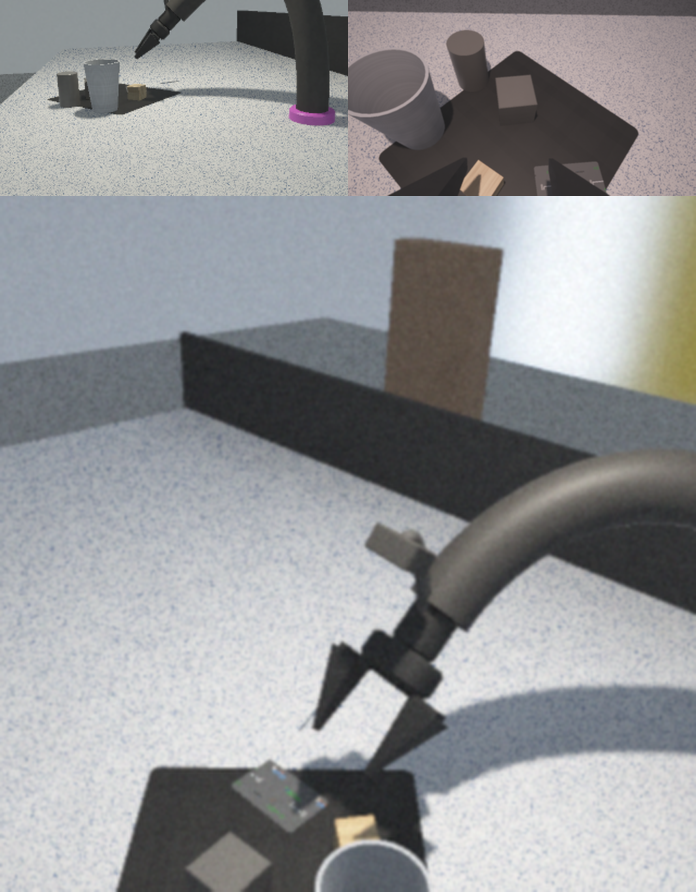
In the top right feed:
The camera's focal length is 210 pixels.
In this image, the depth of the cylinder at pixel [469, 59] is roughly 27 cm.
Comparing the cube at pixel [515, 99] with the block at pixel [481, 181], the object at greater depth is the cube.
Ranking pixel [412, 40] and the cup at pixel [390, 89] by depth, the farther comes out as pixel [412, 40].
